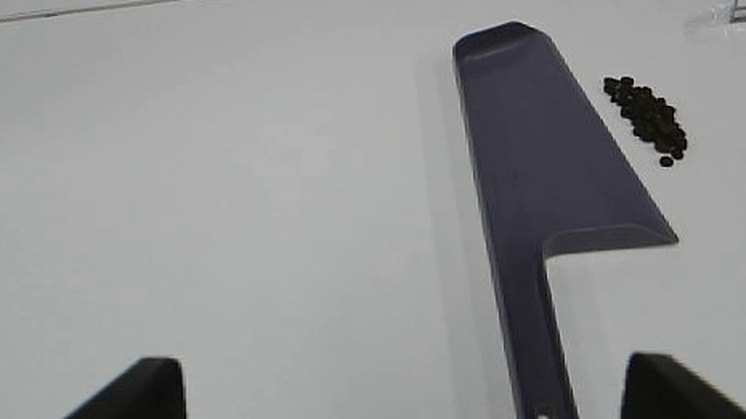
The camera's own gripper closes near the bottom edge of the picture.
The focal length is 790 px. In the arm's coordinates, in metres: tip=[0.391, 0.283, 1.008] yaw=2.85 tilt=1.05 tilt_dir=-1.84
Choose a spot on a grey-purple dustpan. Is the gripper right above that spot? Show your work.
Grey-purple dustpan: at (541, 161)
Going straight down, the gripper lands: below the image
Error right in the image ≈ 0.092 m
Error up in the image ≈ 0.310 m
Image right, in the arm's axes = (cos(yaw), sin(yaw)) = (cos(2.85), sin(2.85)) = (-0.958, 0.287)
Image up, in the arm's axes = (-sin(yaw), cos(yaw)) = (-0.287, -0.958)
Move = error right * image right + error up * image up = 0.092 * (-0.958, 0.287) + 0.310 * (-0.287, -0.958) = (-0.177, -0.271) m
Target = tip + move = (0.391, 0.283) + (-0.177, -0.271) = (0.214, 0.012) m
Distance to move = sqrt((-0.177)^2 + (-0.271)^2) = 0.324 m
Lined up (within 0.02 m)? 0.324 >= 0.02, so no
